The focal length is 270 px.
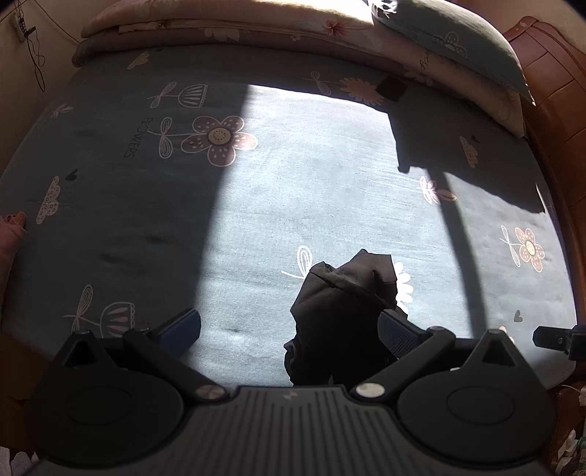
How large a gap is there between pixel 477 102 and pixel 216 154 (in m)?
0.990

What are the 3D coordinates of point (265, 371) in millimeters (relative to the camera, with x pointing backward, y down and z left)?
(-415, 205, 42)

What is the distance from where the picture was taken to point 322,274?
410 mm

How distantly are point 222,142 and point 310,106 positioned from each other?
259mm

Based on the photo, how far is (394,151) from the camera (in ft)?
2.095

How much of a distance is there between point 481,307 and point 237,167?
0.636 meters

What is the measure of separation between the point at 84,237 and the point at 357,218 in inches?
22.48

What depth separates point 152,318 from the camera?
1.370 feet

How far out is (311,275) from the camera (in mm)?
423

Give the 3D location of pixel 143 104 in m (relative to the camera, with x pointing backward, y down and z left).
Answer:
(-0.593, -0.388, 0.404)

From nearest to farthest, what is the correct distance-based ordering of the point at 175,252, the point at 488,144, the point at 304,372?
the point at 304,372 < the point at 175,252 < the point at 488,144

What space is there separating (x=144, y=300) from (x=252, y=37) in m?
0.866

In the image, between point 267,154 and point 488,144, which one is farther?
point 488,144

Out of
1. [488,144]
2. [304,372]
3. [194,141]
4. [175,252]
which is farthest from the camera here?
[488,144]

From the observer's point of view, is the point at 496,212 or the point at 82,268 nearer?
the point at 82,268

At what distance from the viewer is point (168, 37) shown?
2.257 feet

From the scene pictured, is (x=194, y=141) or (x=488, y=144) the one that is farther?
(x=488, y=144)

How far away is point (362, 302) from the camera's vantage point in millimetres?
374

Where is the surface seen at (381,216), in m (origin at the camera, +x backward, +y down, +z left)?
(-0.559, -0.065, -0.192)

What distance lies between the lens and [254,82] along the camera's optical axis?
0.668 meters

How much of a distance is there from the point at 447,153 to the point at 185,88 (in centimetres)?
77.7

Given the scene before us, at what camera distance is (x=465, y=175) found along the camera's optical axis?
65.6cm

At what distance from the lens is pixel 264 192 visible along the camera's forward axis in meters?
0.536
